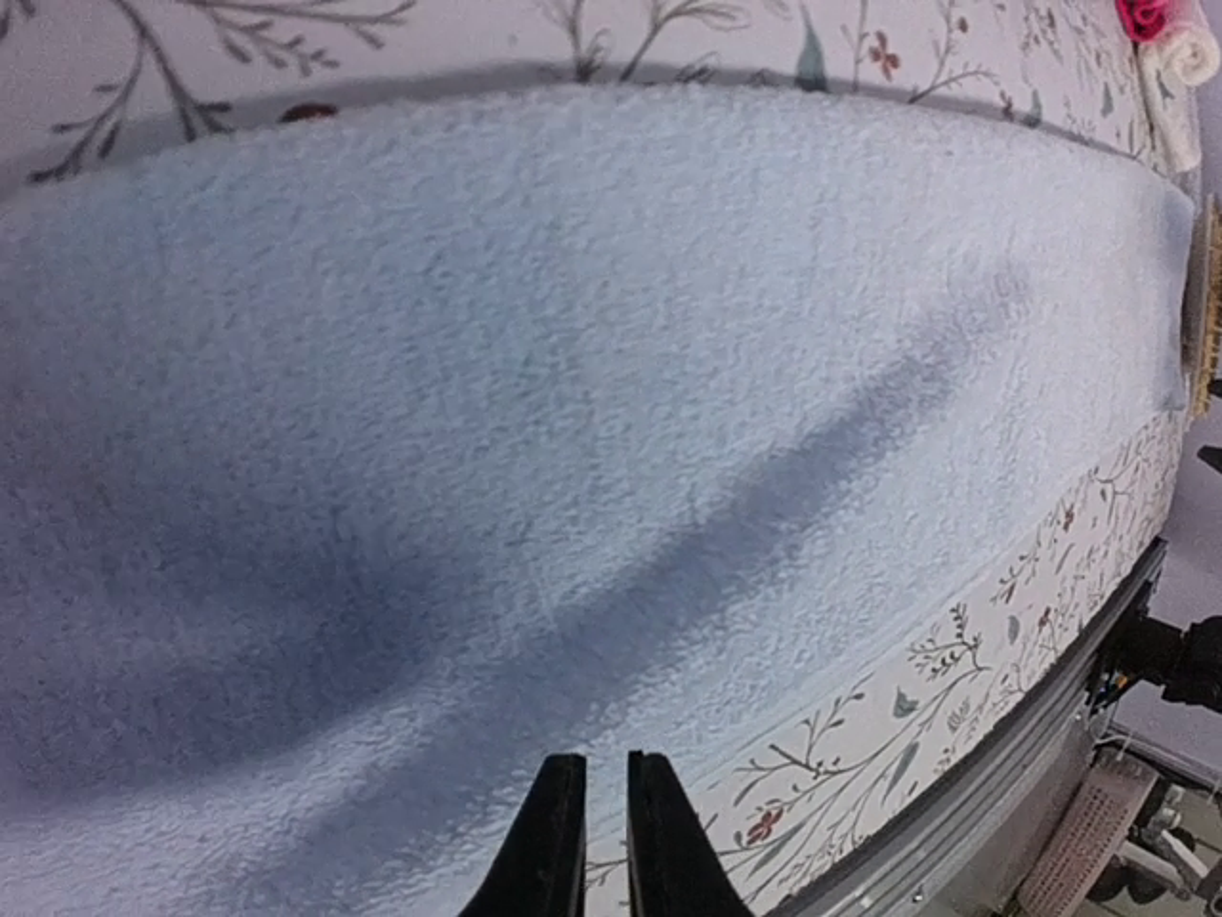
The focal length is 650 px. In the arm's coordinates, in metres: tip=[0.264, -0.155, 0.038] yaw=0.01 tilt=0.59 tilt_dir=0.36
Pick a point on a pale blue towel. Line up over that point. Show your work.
Pale blue towel: pixel (461, 440)
Spot straight below the gripper: (525, 691)
Offset right in the picture ≈ -0.008 m
Offset up in the picture ≈ 0.050 m
Picture right, in the arm's axes = (cos(yaw), sin(yaw)) = (cos(0.01), sin(0.01)) = (1.000, 0.010)
Picture up, in the arm's axes = (-sin(yaw), cos(yaw)) = (-0.010, 1.000)
Move = offset right × picture right + offset up × picture up = -0.008 × (1.000, 0.010) + 0.050 × (-0.010, 1.000) = (-0.009, 0.050) m
New position = tip + move = (0.264, -0.155) + (-0.009, 0.050) = (0.255, -0.105) m
Length of the move = √((-0.009)² + 0.050²) = 0.051 m
Lined up to begin with (within 0.02 m)? 0.051 ≥ 0.02, so no
